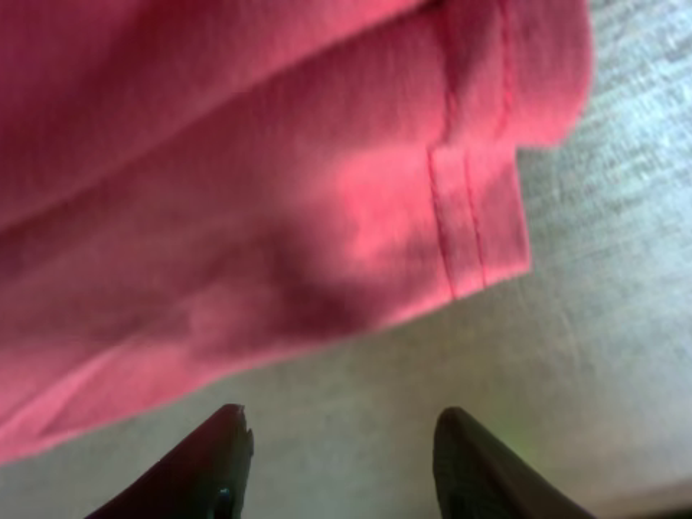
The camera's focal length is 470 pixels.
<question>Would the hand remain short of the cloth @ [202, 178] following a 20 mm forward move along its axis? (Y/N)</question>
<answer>N</answer>
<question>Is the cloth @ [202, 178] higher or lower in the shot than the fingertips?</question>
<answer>higher</answer>
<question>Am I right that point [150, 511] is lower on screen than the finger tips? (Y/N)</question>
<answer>Y</answer>
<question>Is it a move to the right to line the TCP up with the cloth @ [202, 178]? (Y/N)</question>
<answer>N</answer>
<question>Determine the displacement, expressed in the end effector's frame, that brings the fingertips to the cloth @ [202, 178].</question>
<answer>left by 24 mm; up by 50 mm; forward by 9 mm</answer>
